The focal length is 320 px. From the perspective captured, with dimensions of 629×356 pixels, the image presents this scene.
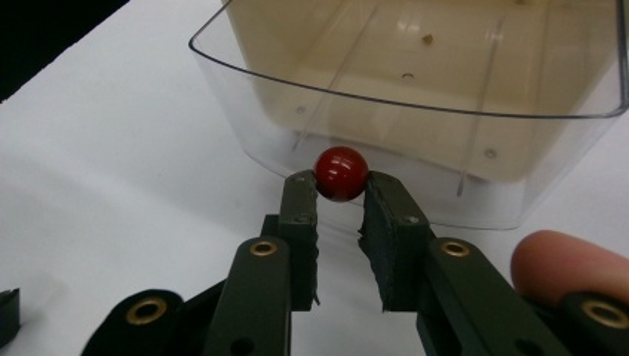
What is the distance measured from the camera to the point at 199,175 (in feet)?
0.598

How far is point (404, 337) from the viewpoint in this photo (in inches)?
4.85

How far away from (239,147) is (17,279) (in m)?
0.131

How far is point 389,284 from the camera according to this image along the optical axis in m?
0.076

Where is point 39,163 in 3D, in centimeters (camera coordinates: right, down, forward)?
(-17.9, -0.9, 20.8)

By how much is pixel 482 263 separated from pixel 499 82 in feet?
0.509

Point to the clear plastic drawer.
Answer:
[414, 111]

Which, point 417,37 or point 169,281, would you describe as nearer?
point 169,281

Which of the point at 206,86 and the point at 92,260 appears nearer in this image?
the point at 92,260

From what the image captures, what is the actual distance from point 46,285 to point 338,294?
0.145 metres

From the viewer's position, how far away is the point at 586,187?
14.5 centimetres

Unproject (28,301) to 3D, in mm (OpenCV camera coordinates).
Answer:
(-138, 60, 155)

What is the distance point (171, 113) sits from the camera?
0.216m

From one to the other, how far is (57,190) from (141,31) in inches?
6.40

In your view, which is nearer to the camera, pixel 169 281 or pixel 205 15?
pixel 169 281

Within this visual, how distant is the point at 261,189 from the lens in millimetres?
171

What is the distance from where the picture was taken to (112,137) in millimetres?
212

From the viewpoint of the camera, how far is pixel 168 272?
0.153m

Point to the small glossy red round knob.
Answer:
(340, 172)
